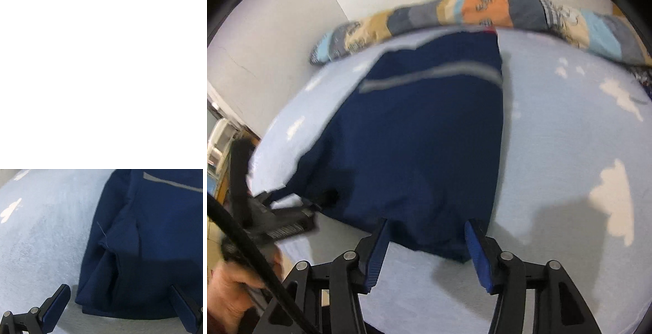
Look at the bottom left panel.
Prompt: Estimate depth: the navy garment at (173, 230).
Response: Roughly 120 millimeters

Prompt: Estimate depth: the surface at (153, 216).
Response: Roughly 130 millimeters

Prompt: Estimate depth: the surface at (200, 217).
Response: Roughly 121 millimeters

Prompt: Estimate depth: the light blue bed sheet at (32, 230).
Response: Roughly 182 millimeters

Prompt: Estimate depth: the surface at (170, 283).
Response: Roughly 102 millimeters

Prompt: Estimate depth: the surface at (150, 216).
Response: Roughly 131 millimeters

